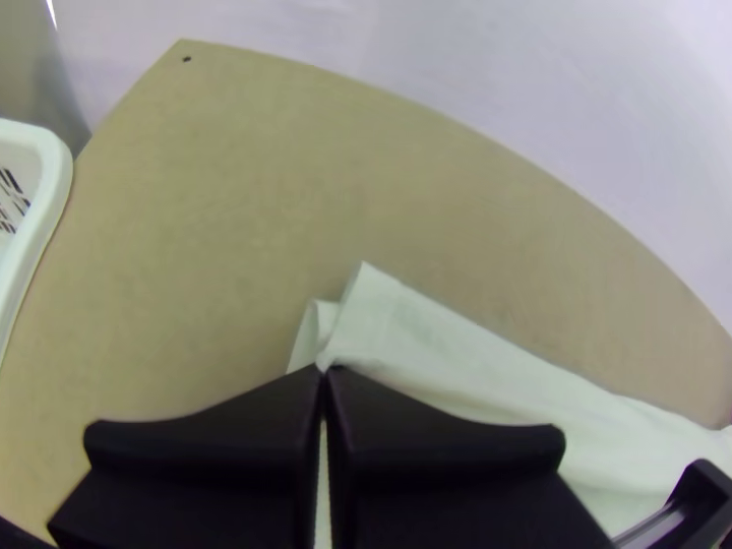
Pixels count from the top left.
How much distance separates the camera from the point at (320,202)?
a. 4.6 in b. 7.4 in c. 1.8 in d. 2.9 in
b
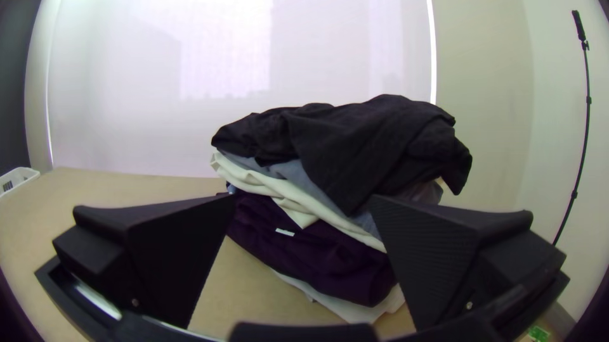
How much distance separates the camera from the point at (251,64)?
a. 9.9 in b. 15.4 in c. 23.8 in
c
